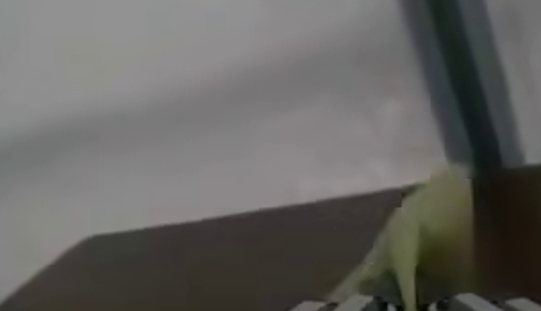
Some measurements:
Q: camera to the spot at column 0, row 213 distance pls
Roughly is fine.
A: 111 centimeters
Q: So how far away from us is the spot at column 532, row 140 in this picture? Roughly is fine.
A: 69 centimeters
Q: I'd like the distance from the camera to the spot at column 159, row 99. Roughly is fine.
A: 89 centimeters
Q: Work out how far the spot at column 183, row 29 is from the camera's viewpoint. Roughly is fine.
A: 83 centimeters
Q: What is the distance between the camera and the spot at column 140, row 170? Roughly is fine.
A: 95 centimeters
